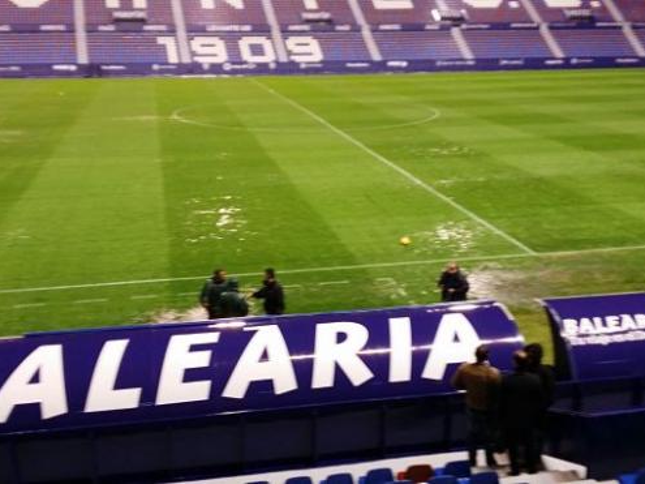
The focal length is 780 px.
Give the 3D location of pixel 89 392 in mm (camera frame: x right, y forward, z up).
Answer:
(-2311, 7732, -1485)

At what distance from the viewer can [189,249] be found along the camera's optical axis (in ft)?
57.3

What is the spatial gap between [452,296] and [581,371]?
4.18m

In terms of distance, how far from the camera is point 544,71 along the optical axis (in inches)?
2221

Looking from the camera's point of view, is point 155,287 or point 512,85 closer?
point 155,287

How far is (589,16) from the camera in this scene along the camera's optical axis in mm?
65981

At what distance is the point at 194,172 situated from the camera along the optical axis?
2441 cm

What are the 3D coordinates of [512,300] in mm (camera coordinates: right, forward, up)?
(3585, 14700, -1105)

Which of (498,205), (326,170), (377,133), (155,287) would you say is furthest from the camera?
(377,133)

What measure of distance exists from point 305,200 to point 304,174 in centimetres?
299

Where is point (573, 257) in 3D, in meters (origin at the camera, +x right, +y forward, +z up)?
(5.42, 16.82, -0.34)

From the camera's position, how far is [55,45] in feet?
187

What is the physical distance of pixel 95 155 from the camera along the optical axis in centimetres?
2685

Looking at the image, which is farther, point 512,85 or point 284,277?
point 512,85

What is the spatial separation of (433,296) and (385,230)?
3.98 m

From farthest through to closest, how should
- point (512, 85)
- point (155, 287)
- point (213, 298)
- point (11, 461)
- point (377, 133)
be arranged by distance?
point (512, 85) → point (377, 133) → point (155, 287) → point (213, 298) → point (11, 461)

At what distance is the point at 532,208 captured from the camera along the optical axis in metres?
20.2

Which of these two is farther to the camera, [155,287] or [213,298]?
[155,287]

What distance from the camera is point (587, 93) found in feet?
137

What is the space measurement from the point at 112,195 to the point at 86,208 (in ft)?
4.48

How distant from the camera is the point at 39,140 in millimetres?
29446

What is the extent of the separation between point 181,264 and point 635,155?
16.4 metres

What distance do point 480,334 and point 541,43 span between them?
58361mm
